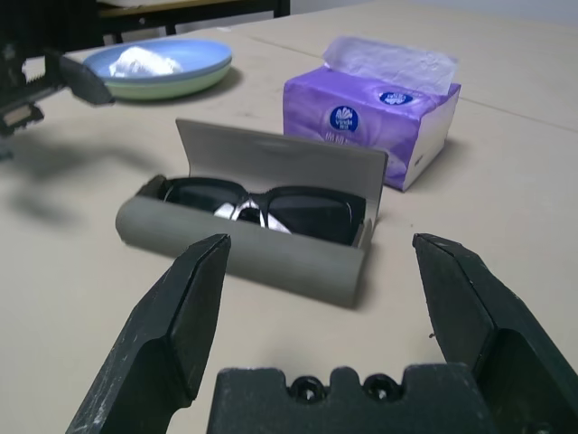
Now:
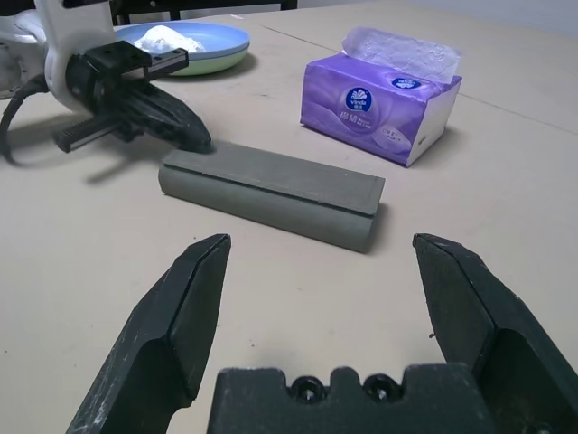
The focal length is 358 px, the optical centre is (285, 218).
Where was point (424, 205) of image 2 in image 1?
hidden
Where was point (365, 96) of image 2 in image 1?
[350, 115]
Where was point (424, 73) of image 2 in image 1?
[417, 84]
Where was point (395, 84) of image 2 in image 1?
[383, 100]
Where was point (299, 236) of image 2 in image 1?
[276, 289]
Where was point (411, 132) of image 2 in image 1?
[405, 153]
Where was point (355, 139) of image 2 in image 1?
hidden
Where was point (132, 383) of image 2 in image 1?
on the gripper
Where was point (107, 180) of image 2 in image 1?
[64, 228]
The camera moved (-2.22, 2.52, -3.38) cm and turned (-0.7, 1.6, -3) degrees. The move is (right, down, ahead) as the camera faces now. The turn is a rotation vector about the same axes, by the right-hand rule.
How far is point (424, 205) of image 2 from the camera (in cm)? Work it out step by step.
Match in image 1: hidden, so can't triangulate
Depth by eye ≈ 27.3 cm
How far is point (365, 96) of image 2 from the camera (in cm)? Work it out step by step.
Match in image 1: (350, 115)
Lens distortion: small
Without the rotation = (350, 115) rotated by (0.7, -1.6, 3) degrees = (345, 114)
Parallax in x = 345 - 365 = -20 px
Pixels from centre = 345 - 285 = 60 px
Depth = (focal length · move right - pixels from centre · move ahead) / parallax = (358 · (-2.22) - 60 · (-3.38)) / (-20) = (-794.76 - (-202.8)) / (-20) = -591.96 / (-20) = 29.6 cm
